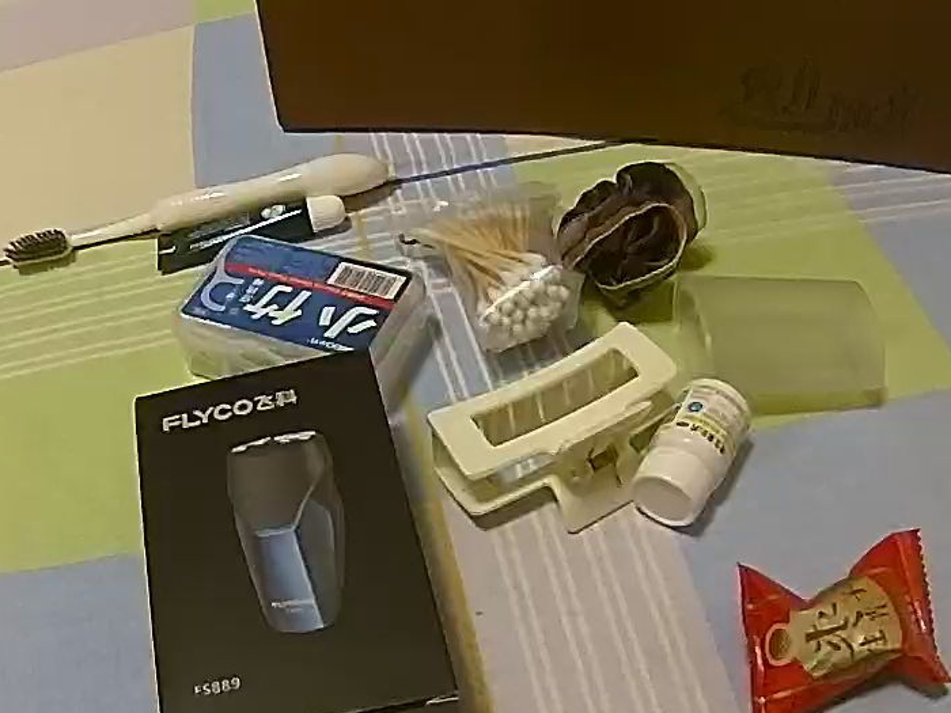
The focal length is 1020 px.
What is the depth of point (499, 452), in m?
0.335
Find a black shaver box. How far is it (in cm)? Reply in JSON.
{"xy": [294, 569], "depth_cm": 29.6}
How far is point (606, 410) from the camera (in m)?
0.346
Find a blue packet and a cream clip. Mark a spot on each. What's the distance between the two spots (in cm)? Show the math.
Blue packet: at (300, 304), depth ~ 37.2 cm
Cream clip: at (552, 427), depth ~ 34.1 cm
Offset across the image ~ 9.9 cm
Depth offset = 37.2 - 34.1 = 3.1 cm
Straight-line distance = sqrt(offset across the image**2 + depth offset**2) = sqrt(9.9**2 + 3.1**2) = 10.4 cm
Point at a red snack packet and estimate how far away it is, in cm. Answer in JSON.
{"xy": [844, 644], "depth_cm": 28.9}
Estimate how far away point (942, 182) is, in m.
0.428
